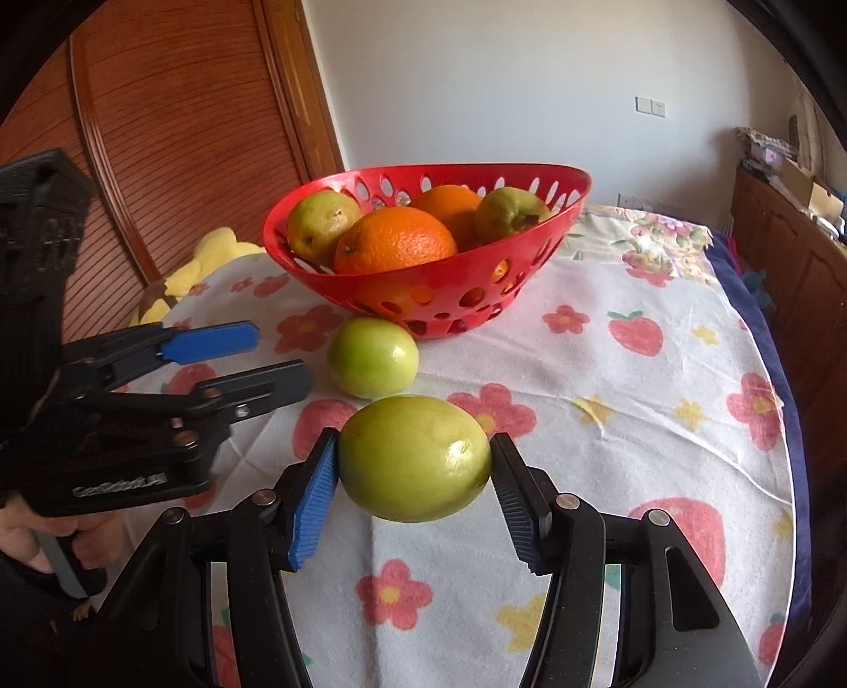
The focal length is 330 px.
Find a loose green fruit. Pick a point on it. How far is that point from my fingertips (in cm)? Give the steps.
Where the fingertips would meet: pixel (417, 440), depth ~ 12.9 cm
Loose green fruit: pixel (374, 355), depth ~ 17.7 cm
Forward = object depth - fingertip depth = 17.7 - 12.9 = 4.8 cm
Right of the fingertips ~ -2.3 cm
Down from the fingertips ~ -3.4 cm
Distance = sqrt(forward**2 + right**2 + down**2) = sqrt(4.8**2 + (-2.3)**2 + (-3.4)**2) = 6.3 cm
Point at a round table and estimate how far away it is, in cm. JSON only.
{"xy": [662, 413], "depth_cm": 15.4}
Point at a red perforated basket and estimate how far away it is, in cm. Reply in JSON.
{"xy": [450, 297], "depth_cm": 16.8}
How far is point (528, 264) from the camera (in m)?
0.16
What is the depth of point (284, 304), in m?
0.32
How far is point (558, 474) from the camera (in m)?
0.15
